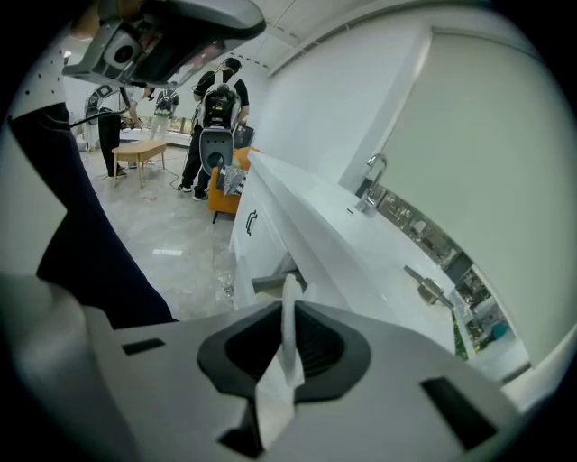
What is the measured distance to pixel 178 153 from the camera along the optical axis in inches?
96.17

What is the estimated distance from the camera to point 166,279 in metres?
0.663

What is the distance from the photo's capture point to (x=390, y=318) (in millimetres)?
114

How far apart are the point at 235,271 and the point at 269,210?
2.187 feet

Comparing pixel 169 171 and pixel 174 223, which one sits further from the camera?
pixel 169 171

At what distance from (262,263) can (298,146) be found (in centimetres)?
117.0

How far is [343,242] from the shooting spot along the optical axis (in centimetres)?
19.0

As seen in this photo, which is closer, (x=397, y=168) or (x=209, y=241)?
(x=397, y=168)

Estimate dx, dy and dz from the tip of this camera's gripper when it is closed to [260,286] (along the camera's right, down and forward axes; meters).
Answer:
(-0.073, 0.093, 0.249)

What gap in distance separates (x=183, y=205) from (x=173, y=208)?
0.125 meters

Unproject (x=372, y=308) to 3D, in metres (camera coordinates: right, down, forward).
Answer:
(0.097, 0.087, 0.133)

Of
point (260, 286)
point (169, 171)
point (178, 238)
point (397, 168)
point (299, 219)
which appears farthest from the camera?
point (169, 171)

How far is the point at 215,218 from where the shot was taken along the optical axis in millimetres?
1224

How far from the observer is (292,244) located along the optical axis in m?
0.339

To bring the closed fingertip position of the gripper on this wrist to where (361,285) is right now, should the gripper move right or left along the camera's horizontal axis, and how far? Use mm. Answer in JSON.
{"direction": "right", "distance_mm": 95}

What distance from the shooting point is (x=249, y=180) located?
712mm

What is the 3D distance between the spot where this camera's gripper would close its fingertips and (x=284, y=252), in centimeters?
26.7

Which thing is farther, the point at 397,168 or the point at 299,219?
the point at 397,168

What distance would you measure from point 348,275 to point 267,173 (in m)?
0.383

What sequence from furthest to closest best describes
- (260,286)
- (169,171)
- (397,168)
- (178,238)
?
(169,171) → (178,238) → (397,168) → (260,286)

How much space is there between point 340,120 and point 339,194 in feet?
1.928

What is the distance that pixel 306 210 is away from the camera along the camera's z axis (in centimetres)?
24.8

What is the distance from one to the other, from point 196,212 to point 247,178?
2.852 feet

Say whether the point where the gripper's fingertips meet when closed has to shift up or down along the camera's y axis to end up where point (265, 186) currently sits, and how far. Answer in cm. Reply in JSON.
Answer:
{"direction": "up", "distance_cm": 23.3}

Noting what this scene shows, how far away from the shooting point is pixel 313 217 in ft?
0.761

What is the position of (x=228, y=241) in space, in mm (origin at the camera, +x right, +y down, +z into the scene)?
(-533, 70, 1133)

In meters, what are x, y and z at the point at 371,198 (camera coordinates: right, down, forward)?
(0.364, -0.156, 0.538)
